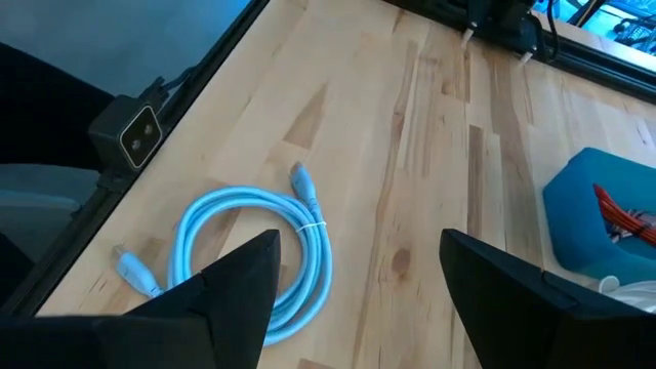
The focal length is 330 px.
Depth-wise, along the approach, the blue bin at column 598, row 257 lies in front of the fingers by 17 cm.
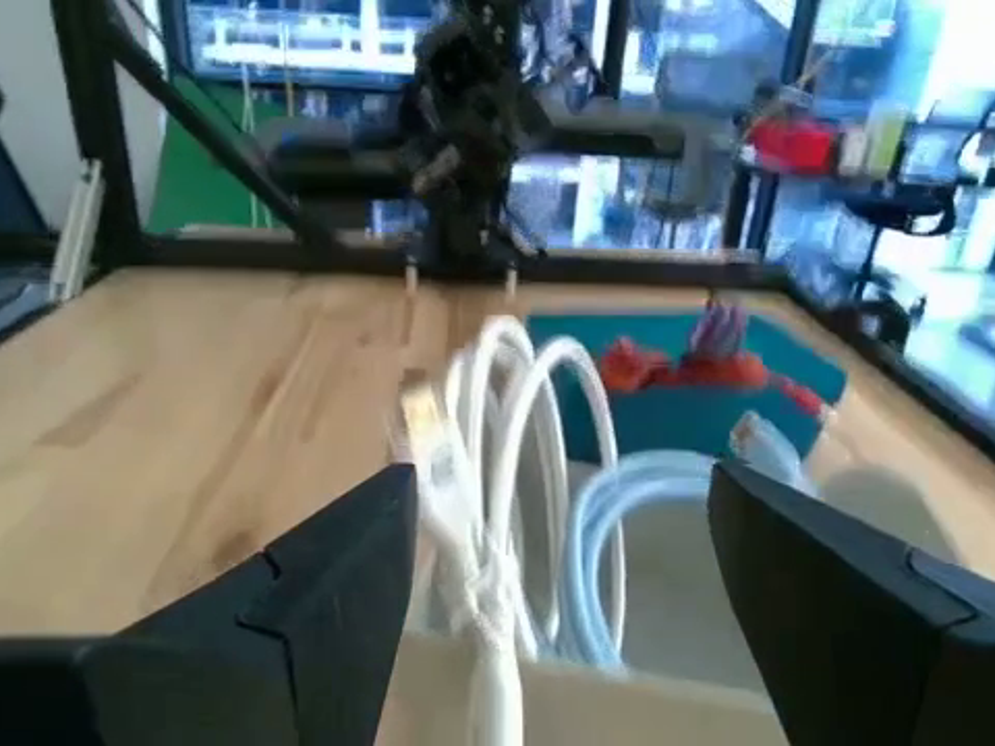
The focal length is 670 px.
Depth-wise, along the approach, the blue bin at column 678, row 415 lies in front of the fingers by 25 cm.
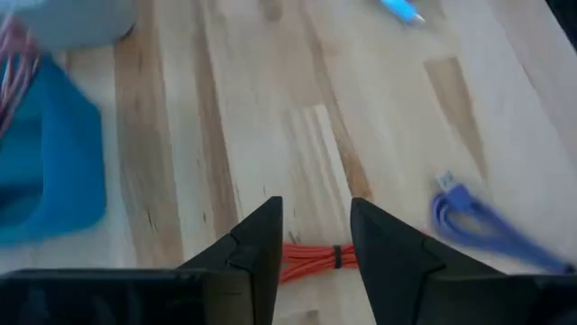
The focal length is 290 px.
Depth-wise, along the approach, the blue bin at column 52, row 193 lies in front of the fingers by 6 cm.
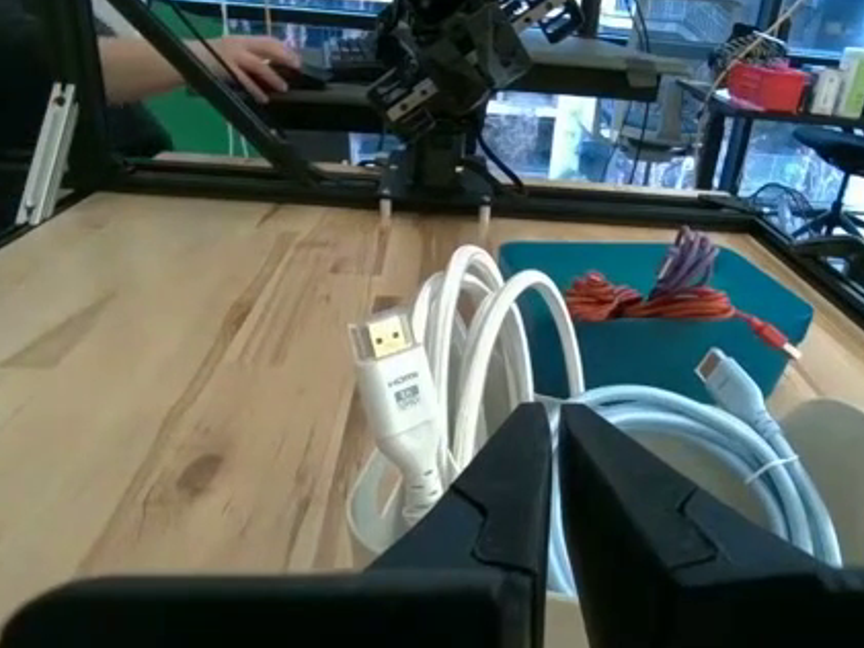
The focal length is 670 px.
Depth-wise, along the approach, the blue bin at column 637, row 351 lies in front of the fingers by 25 cm.
